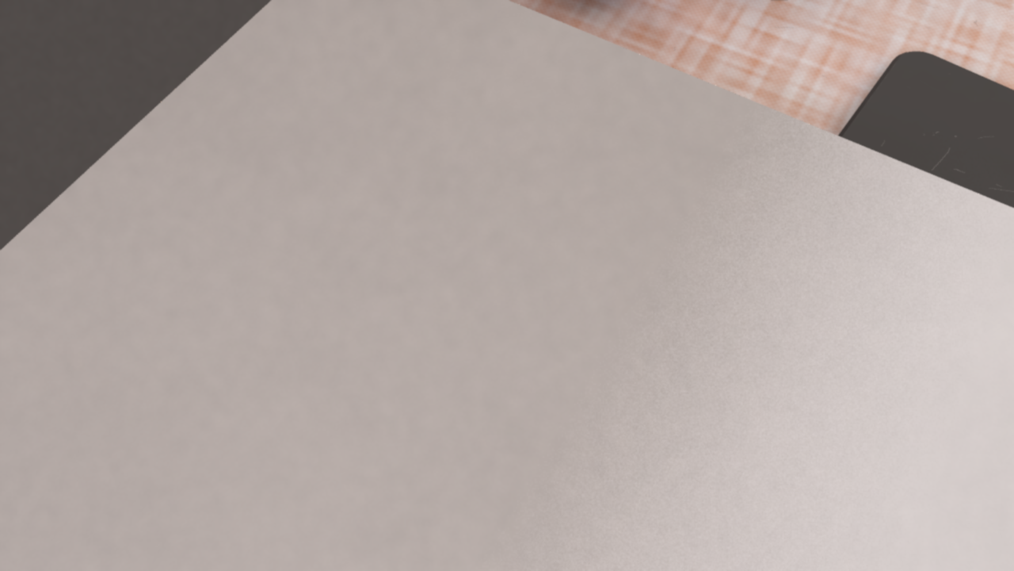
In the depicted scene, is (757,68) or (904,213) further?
(757,68)

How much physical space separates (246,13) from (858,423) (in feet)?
1.730

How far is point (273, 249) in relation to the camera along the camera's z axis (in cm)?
24.0

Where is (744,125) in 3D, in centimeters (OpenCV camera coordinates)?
(6.5, -4.3, 26.0)

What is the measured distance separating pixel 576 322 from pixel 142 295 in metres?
0.106

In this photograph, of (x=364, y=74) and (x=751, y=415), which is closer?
(x=751, y=415)

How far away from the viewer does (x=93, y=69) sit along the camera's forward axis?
530 mm

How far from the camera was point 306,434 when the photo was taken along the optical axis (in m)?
0.213

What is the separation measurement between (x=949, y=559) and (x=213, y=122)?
0.210 meters

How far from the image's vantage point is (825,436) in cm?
21.1

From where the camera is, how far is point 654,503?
0.667ft

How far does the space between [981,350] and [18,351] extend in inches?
8.88

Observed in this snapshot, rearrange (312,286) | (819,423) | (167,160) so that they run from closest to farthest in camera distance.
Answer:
(819,423)
(312,286)
(167,160)

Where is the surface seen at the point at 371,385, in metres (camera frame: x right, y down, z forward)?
(-0.031, 0.023, 0.219)

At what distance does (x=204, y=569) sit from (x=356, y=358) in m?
0.056

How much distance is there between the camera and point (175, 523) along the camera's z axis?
20.2 centimetres

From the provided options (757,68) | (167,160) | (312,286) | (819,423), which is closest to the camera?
(819,423)

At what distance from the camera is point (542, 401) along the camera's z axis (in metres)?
0.216

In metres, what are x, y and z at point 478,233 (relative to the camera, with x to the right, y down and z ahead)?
(-0.007, -0.013, 0.242)

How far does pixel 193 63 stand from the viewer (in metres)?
0.601

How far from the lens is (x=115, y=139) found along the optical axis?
0.568 metres

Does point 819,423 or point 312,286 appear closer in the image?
point 819,423

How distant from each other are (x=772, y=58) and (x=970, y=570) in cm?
20.2
